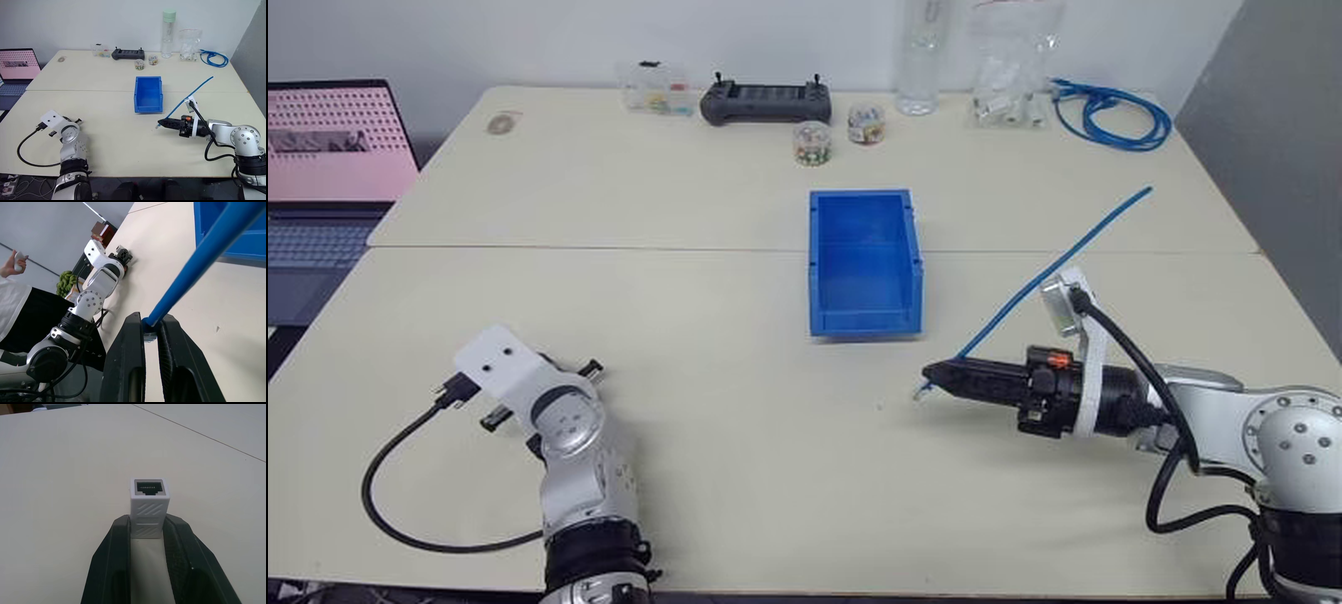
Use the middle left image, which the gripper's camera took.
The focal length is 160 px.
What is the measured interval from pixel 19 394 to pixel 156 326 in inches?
12.68

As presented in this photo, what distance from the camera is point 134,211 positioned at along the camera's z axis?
64.2 centimetres

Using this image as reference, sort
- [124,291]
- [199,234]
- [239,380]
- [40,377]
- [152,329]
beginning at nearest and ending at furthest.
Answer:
[152,329] < [239,380] < [199,234] < [40,377] < [124,291]

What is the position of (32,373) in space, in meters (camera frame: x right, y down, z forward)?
(-0.166, 0.122, 0.275)

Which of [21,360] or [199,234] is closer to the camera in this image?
[199,234]

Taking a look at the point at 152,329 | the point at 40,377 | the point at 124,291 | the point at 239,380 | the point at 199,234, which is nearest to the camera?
the point at 152,329

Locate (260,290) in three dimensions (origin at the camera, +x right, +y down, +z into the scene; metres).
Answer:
(0.137, -0.012, 0.171)

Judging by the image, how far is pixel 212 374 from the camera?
0.059 meters

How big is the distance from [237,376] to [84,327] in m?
0.269

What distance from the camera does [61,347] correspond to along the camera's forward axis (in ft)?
1.016

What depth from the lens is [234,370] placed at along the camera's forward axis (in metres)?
0.153

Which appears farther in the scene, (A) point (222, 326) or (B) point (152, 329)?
(A) point (222, 326)

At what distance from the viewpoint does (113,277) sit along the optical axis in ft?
1.271

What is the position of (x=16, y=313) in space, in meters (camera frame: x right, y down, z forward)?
(-0.551, 0.054, 0.781)

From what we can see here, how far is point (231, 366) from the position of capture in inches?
6.15

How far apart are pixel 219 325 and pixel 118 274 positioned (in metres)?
0.271

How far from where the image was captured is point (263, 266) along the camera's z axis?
0.180 m

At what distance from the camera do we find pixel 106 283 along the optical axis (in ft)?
1.244

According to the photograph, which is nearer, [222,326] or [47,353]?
[222,326]

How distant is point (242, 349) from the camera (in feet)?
0.516

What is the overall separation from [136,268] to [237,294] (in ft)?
0.879

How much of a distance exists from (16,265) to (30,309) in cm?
24.5
